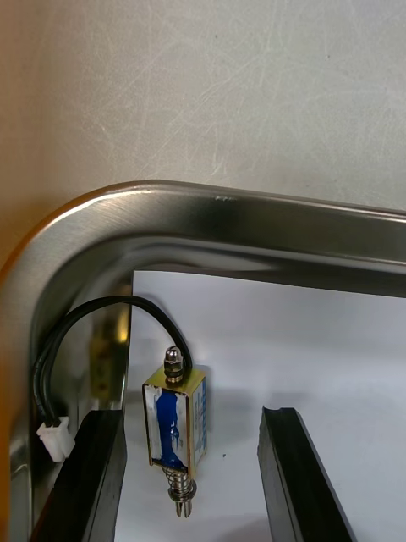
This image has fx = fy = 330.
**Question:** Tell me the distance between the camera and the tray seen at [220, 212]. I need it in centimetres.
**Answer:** Roughly 6.8 cm

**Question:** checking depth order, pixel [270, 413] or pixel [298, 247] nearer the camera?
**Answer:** Pixel [298, 247]

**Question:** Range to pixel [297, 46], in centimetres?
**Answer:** Roughly 8.9 cm

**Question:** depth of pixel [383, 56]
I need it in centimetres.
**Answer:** Roughly 9.0 cm

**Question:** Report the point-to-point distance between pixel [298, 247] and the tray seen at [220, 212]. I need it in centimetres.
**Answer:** Roughly 1.8 cm

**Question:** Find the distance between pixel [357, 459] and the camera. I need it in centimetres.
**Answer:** Roughly 11.9 cm

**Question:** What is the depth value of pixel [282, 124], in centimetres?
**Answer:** Roughly 9.4 cm

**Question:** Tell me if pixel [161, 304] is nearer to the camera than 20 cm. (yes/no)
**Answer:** Yes

